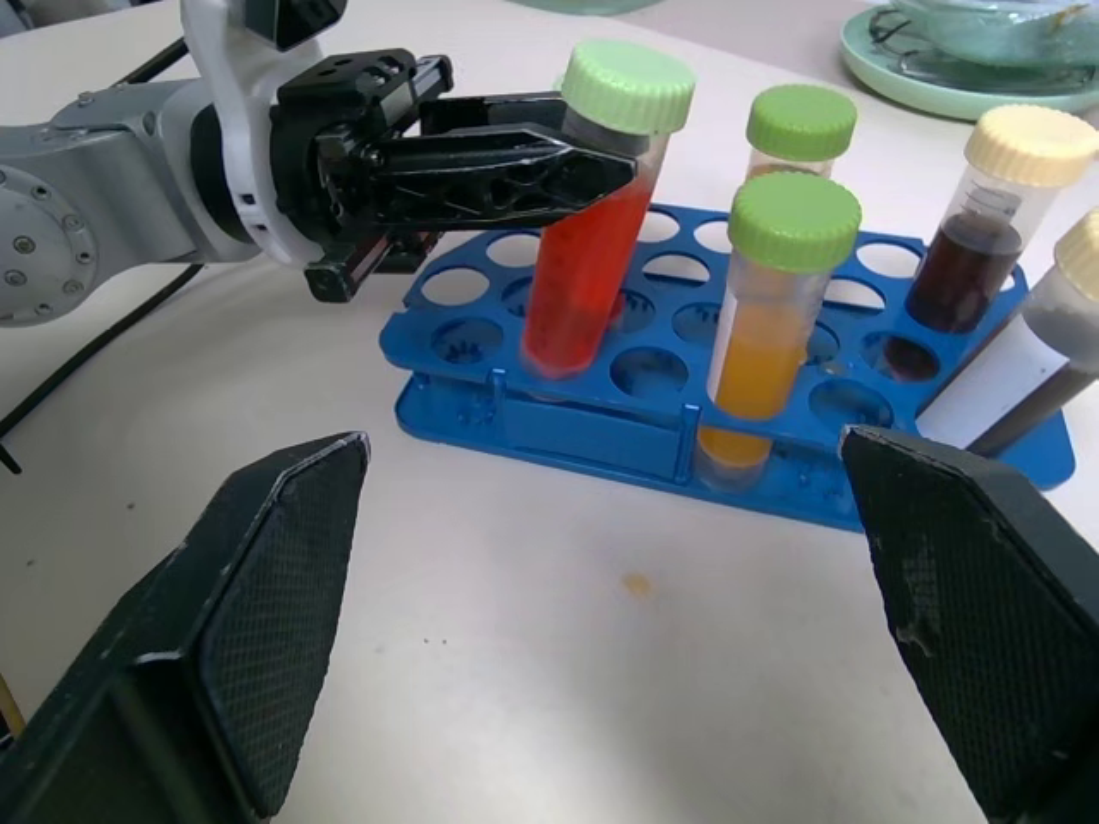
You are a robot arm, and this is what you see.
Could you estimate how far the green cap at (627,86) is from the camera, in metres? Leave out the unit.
0.172

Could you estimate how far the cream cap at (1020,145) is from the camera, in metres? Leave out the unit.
0.204

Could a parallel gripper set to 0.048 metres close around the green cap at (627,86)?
Yes

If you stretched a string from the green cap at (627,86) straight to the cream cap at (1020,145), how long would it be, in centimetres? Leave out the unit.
12.9

